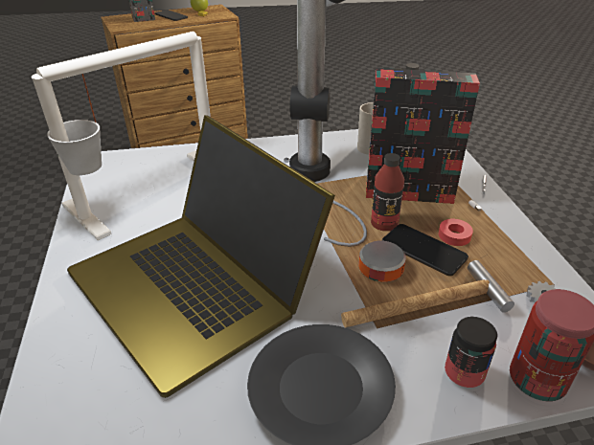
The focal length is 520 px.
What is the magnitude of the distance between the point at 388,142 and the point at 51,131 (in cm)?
63.8

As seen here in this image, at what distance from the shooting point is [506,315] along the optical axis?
0.866 meters

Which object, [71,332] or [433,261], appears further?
[433,261]

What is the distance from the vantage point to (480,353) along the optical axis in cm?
70.5

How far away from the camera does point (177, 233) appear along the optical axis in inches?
40.79

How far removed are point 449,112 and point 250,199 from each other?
42.9 cm

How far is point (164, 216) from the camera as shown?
1.102 meters

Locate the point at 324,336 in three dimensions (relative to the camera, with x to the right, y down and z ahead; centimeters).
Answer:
(4.4, 18.1, 82.0)

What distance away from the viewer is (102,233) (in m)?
1.041

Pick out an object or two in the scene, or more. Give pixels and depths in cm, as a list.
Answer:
- phone (427, 250): 99.2 cm
- plate (321, 387): 75.6 cm
- laptop (211, 263): 96.3 cm
- hammer (435, 299): 86.8 cm

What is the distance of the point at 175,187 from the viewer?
119.3 cm

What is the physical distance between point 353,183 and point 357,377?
541 mm

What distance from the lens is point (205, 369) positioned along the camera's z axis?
2.552 ft

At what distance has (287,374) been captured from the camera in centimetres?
77.5

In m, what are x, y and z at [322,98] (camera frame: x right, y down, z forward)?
(0.054, -0.264, 1.096)

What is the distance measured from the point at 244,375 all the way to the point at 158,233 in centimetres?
38.3

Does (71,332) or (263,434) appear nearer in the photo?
(263,434)
